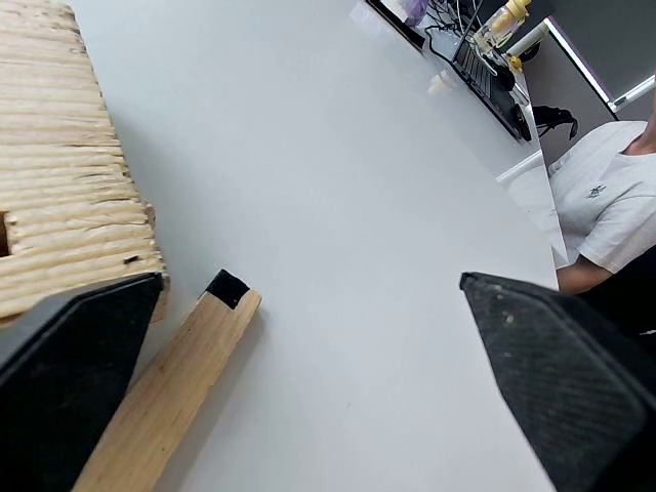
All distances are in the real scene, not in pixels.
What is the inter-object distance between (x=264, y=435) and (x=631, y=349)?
117 mm

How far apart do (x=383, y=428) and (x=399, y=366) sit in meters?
0.036

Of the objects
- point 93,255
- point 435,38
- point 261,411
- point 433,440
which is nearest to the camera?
point 93,255

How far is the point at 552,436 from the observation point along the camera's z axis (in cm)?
6.2

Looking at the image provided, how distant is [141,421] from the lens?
0.097 m

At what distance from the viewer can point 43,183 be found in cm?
9.5

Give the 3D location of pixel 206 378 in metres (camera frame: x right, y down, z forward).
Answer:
(-0.041, 0.041, 0.111)

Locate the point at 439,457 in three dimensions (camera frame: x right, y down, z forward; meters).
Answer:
(0.062, 0.102, 0.165)

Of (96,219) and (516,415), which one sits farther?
(96,219)

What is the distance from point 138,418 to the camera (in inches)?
3.81

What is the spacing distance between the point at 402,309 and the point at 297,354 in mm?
86

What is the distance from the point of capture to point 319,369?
0.492ft

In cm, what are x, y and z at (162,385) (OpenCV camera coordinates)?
(-5.3, 4.1, 10.4)

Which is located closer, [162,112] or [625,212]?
[162,112]

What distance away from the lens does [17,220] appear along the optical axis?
88mm

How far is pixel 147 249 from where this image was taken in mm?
102

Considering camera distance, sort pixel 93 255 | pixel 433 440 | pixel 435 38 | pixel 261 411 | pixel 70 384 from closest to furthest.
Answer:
pixel 70 384 < pixel 93 255 < pixel 261 411 < pixel 433 440 < pixel 435 38

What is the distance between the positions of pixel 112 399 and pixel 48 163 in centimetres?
7.8

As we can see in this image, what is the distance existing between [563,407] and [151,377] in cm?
11.2

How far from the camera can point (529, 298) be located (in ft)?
0.223

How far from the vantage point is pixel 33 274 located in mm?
86

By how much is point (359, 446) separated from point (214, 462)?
6.5 cm

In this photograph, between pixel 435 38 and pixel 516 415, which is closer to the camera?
pixel 516 415
